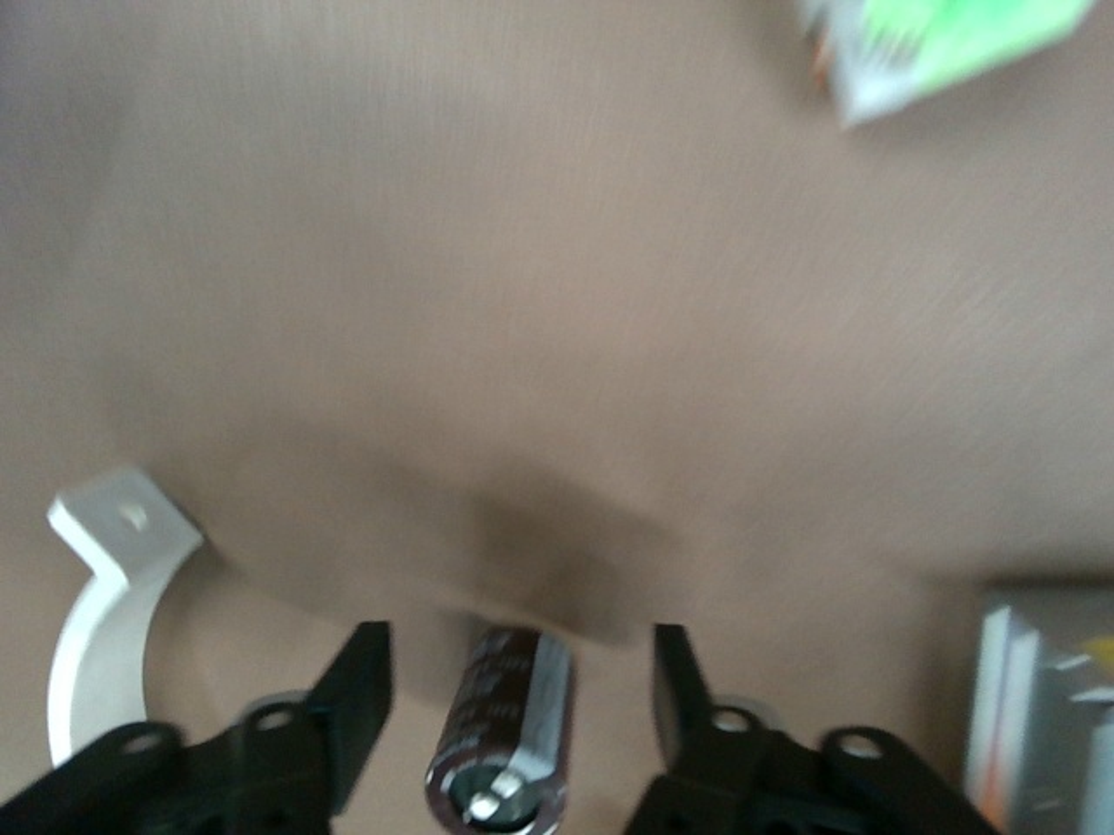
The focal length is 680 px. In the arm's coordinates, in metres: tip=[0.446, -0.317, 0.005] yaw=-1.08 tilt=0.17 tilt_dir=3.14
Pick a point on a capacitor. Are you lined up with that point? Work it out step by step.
Capacitor: pixel (507, 740)
Going straight down, the gripper lands at: (520, 679)
Gap right in the image ~ 0.001 m
Gap up in the image ~ 0.002 m
Image right, in the arm's axes = (cos(yaw), sin(yaw)) = (cos(-1.08), sin(-1.08)) = (0.471, -0.882)
Image up, in the arm's axes = (-sin(yaw), cos(yaw)) = (0.882, 0.471)
Move = gap right * image right + gap up * image up = 0.001 * (0.471, -0.882) + 0.002 * (0.882, 0.471) = (0.002, 0.000) m
Target = tip + move = (0.446, -0.317) + (0.002, 0.000) = (0.448, -0.317) m
Distance to move = sqrt(0.002**2 + 0.000**2) = 0.002 m
Lined up (within 0.02 m)? 0.002 < 0.02, so yes
